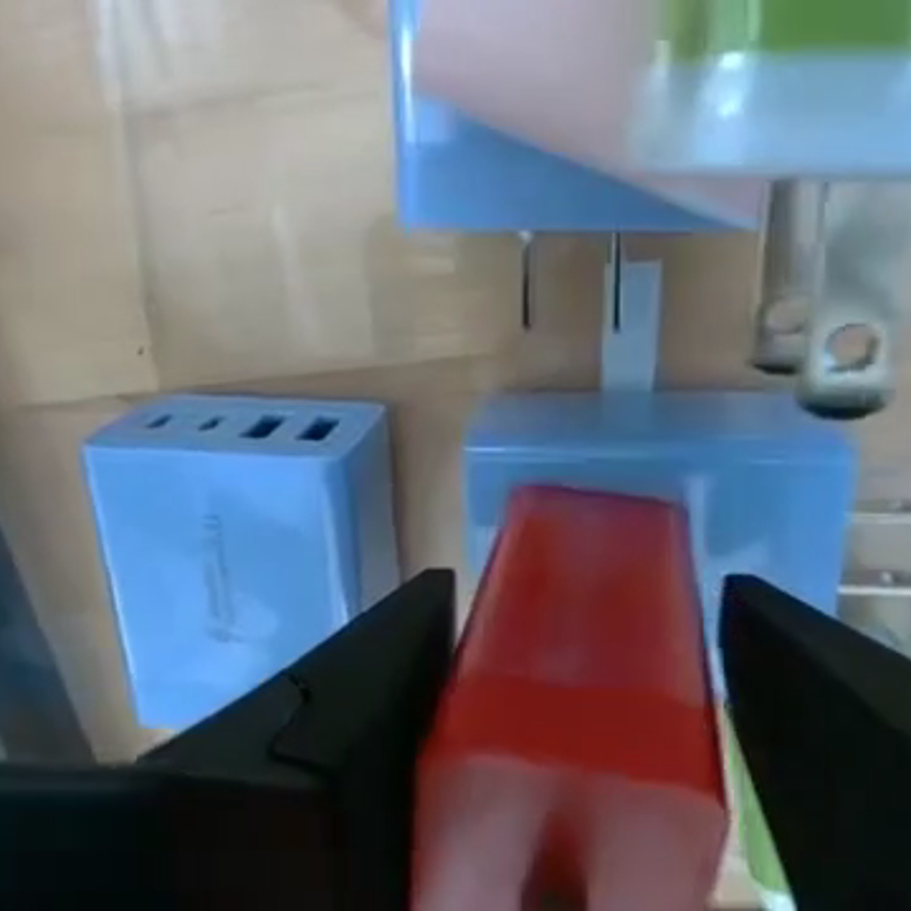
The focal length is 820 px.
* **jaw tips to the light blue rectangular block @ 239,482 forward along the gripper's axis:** 2.3 centimeters
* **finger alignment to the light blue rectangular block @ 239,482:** left: 5.2 centimeters / up: 0.9 centimeters
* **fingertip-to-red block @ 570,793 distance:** 3.9 centimeters
